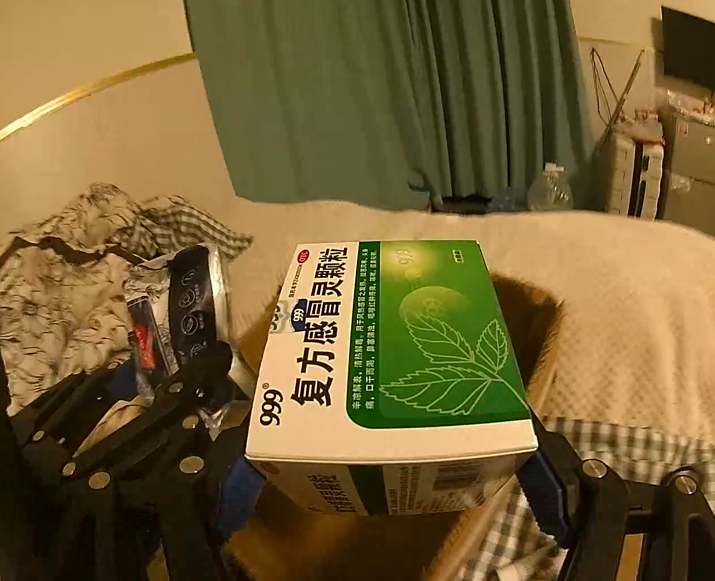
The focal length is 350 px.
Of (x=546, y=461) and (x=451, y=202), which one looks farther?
(x=451, y=202)

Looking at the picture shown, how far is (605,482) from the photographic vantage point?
0.059 metres

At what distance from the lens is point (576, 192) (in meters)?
1.698

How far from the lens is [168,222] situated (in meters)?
0.562

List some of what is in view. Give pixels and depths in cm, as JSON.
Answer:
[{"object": "cream blanket", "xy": [677, 332], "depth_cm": 26.2}, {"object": "packet", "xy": [180, 315], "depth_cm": 16.0}]

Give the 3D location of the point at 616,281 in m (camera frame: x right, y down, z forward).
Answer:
(0.294, -0.013, 0.319)

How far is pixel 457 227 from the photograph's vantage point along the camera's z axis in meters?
0.534

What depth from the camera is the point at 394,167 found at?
5.542ft

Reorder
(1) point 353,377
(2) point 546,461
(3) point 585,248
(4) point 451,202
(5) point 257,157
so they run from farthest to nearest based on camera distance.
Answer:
(4) point 451,202
(5) point 257,157
(3) point 585,248
(1) point 353,377
(2) point 546,461

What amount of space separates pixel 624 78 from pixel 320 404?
2161 mm

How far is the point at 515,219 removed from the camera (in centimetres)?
49.6

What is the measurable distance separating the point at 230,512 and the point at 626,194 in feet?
6.002

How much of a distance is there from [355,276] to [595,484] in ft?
0.329

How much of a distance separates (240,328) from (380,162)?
1.297 m

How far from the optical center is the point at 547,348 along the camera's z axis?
201 mm

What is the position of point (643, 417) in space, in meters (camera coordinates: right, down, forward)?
(0.275, 0.123, 0.238)

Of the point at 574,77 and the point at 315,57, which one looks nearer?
the point at 315,57

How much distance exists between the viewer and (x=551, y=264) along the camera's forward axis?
379 millimetres
